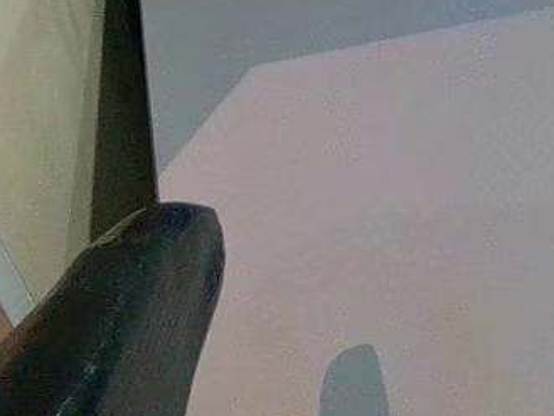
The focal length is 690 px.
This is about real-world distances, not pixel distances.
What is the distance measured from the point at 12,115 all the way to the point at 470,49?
0.216 metres

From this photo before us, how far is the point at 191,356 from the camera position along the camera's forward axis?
91 mm

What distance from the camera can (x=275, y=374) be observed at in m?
0.205

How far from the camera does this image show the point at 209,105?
34.2cm

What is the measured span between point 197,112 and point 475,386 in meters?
0.202

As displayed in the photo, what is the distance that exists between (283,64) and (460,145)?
124mm

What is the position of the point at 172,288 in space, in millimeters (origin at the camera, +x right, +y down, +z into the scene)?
(-12, 9, 84)

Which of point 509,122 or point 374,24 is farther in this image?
point 374,24

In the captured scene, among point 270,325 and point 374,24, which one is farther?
point 374,24

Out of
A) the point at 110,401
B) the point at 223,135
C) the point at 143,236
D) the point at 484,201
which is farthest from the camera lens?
the point at 223,135

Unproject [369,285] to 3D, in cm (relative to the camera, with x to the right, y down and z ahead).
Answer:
(3.1, 2.6, 22.5)

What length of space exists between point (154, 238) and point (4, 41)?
23.4 cm

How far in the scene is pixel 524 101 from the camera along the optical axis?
29.4cm

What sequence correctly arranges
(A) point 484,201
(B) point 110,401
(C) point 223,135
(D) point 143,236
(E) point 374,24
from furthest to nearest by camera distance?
1. (E) point 374,24
2. (C) point 223,135
3. (A) point 484,201
4. (D) point 143,236
5. (B) point 110,401

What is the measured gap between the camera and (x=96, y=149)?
1.324 feet

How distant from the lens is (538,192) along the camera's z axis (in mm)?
244

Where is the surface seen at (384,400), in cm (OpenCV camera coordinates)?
(3.0, 5.3, 19.1)

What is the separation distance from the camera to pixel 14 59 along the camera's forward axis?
297mm

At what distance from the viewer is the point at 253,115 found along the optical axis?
12.88 inches

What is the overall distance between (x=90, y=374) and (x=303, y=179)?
0.217m

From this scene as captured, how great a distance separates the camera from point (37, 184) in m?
0.284

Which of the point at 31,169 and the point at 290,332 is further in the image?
the point at 31,169

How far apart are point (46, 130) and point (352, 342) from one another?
179 millimetres
